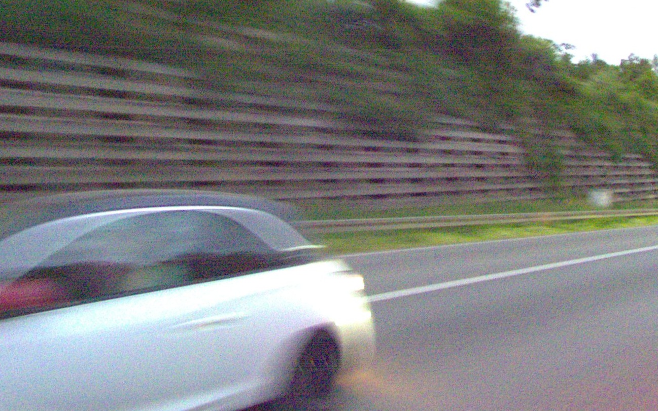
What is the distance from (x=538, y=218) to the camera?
61.9 feet

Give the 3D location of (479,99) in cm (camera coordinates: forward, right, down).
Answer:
(2513, 757, -512)

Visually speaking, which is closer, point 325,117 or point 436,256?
point 436,256

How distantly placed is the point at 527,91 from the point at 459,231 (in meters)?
14.8

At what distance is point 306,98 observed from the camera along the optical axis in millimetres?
17526

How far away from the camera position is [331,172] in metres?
17.9

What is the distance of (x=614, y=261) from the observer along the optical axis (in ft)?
35.5

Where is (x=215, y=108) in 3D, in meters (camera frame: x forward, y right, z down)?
(15.23, -3.42, -2.83)

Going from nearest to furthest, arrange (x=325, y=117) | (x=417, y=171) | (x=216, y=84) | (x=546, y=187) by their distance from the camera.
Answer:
(x=216, y=84)
(x=325, y=117)
(x=417, y=171)
(x=546, y=187)

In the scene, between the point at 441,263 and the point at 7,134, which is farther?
the point at 7,134

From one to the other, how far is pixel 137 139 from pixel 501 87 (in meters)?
19.0

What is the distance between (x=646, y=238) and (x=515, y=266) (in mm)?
9105

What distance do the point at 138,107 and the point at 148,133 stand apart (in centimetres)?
73

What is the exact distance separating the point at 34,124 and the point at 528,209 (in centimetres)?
1916

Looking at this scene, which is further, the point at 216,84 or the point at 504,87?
the point at 504,87

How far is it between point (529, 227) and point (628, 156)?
909 inches

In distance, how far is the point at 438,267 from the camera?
9.72 meters

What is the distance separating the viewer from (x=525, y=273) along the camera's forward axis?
901 cm

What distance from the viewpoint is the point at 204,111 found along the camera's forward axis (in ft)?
49.2

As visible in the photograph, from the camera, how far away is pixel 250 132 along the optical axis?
15.9 metres

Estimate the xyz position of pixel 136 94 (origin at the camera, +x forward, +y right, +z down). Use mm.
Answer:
(14129, -5397, -3014)

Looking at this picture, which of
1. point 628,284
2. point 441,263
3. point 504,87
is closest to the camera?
point 628,284

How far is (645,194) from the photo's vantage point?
36.7 m
